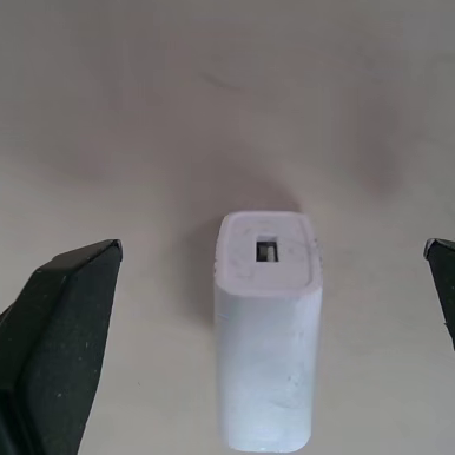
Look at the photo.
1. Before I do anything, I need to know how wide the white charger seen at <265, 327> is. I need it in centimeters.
Approx. 2.2 cm
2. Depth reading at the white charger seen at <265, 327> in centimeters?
Approx. 9.5 cm
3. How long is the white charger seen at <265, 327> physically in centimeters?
Approx. 5.8 cm
